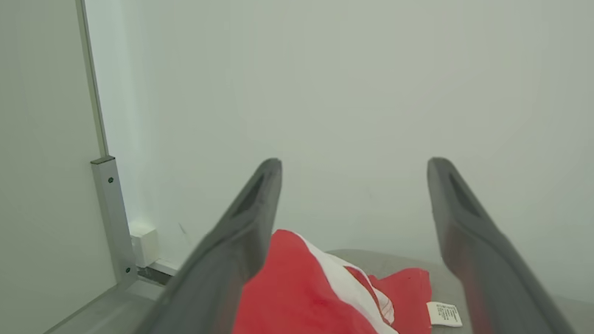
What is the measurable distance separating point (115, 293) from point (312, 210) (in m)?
0.568

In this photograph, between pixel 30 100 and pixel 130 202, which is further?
pixel 130 202

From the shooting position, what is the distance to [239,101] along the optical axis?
74.0 cm

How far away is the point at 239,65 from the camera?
721 mm

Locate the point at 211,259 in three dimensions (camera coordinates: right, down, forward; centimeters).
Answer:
(-1.7, 1.9, 7.6)

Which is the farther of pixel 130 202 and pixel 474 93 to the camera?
pixel 130 202

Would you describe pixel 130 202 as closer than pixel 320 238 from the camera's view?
No

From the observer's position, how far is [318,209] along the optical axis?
0.707 metres

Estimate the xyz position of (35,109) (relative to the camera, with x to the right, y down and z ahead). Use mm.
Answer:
(-469, -105, 702)

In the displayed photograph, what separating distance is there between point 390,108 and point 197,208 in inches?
20.59

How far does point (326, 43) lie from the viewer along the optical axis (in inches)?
24.14

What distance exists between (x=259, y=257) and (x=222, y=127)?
714mm

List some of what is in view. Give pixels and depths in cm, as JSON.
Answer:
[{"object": "red garment", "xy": [304, 330], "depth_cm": 24.5}, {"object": "metal frame post", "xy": [107, 211], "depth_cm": 87.4}]

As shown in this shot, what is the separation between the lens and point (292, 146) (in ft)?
2.306

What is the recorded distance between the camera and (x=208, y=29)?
0.736m

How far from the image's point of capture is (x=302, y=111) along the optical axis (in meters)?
0.672

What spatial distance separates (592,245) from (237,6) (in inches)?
28.40

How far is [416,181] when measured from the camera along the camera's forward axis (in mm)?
585
